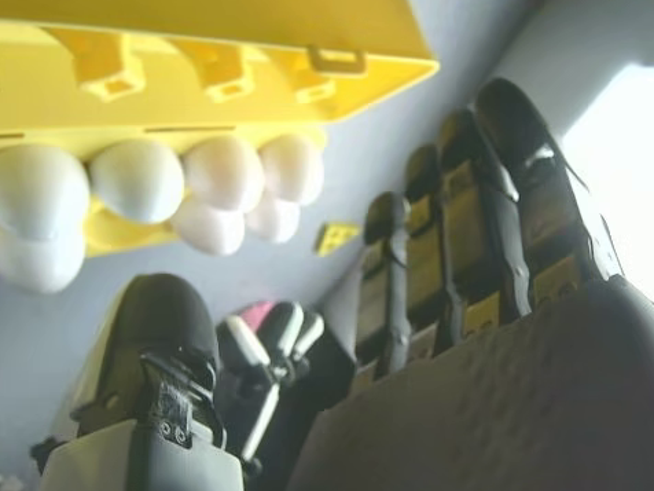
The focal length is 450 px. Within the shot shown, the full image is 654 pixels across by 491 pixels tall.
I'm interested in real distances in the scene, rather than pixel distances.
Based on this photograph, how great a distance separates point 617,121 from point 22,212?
0.36 meters

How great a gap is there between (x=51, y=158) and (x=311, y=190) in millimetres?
132

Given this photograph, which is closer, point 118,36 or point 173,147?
point 118,36

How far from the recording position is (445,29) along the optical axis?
12.58 inches

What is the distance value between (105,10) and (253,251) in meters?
0.31

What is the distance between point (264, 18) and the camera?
167 mm

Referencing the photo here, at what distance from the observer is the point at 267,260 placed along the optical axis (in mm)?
470

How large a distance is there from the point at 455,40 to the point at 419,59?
0.489 feet

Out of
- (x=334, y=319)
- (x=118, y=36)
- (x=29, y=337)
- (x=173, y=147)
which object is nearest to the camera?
(x=118, y=36)

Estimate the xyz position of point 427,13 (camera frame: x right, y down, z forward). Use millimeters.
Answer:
(66, -150, 297)

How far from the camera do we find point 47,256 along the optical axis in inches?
9.31

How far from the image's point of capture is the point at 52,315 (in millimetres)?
368

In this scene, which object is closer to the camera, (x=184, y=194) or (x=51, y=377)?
(x=184, y=194)

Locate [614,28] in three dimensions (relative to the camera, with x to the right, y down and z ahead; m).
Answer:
(0.201, -0.154, 0.301)

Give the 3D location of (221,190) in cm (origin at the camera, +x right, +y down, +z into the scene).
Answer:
(-5.6, -2.9, 26.0)

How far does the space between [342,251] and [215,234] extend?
0.920ft

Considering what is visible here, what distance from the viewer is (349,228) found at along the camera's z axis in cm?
49.8

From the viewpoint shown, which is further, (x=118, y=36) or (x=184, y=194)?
(x=184, y=194)

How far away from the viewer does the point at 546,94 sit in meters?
0.35

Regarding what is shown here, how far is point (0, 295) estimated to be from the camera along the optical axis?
1.049ft

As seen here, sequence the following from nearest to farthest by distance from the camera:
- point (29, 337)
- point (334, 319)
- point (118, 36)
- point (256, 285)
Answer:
1. point (118, 36)
2. point (29, 337)
3. point (256, 285)
4. point (334, 319)

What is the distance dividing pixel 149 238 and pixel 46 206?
0.314 ft

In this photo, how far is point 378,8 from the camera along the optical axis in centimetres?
20.3
